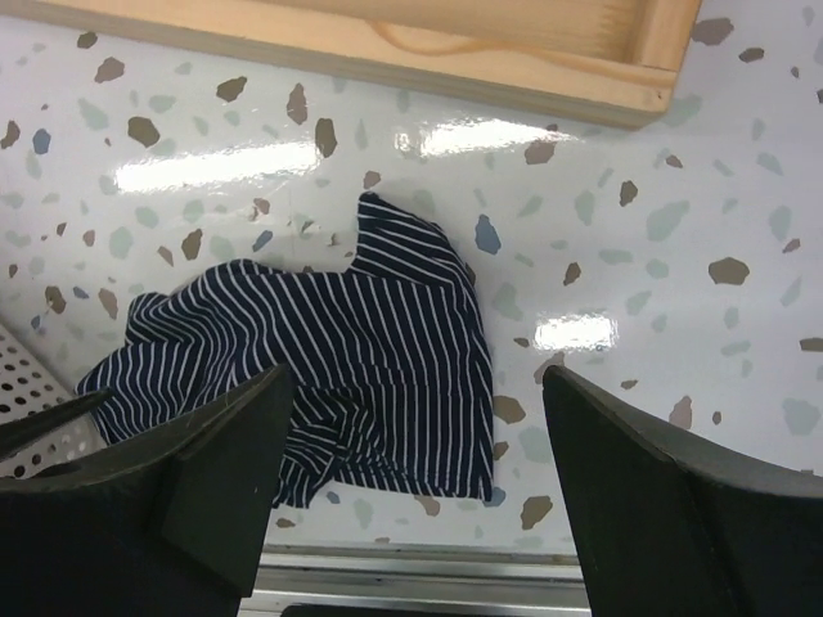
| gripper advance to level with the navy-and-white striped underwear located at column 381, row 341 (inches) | 3 |
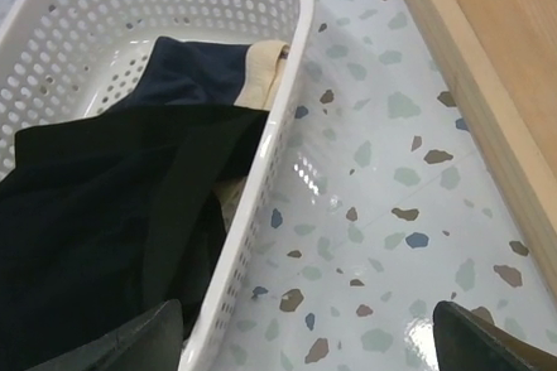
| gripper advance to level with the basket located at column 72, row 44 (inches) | 13 |
